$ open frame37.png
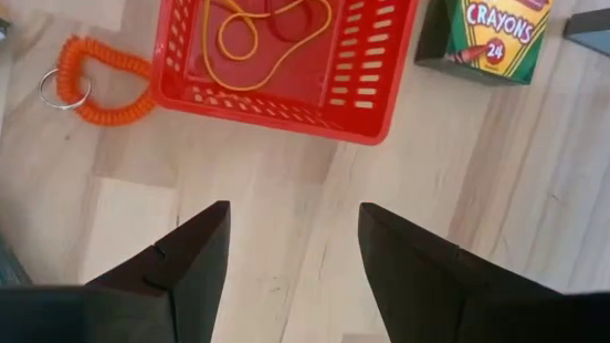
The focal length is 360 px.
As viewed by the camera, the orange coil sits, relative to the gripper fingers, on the left.
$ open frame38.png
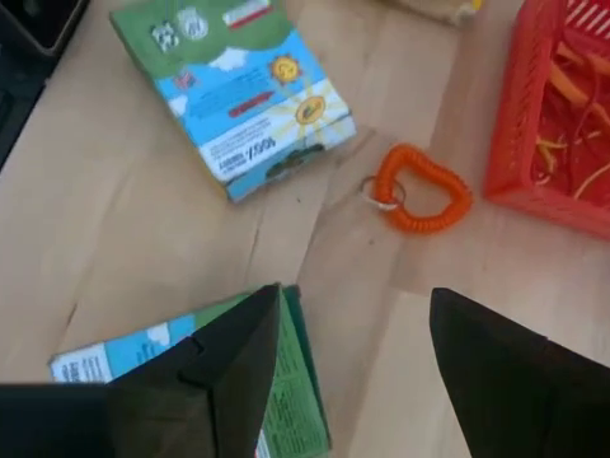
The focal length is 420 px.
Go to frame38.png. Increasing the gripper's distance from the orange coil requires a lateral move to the left.
